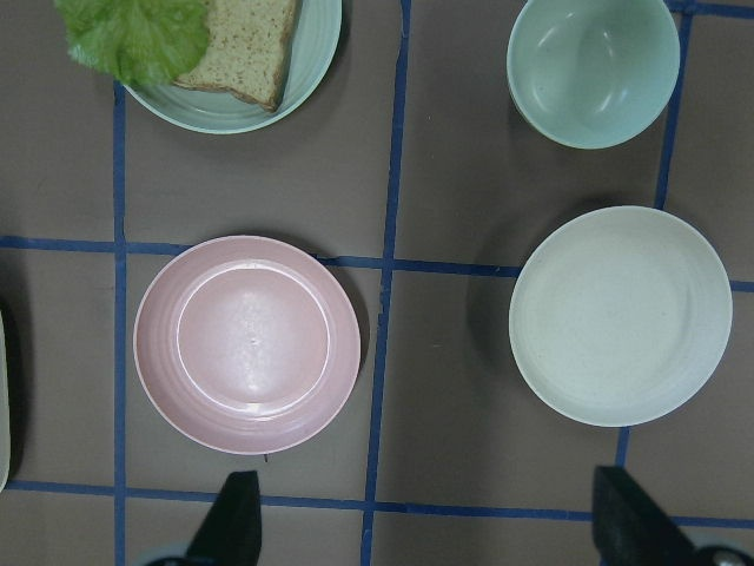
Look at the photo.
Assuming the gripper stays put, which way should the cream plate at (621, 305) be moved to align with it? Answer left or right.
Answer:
Left
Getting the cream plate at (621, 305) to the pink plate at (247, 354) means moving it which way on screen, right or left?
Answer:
Left
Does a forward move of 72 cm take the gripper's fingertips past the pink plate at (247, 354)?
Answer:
Yes
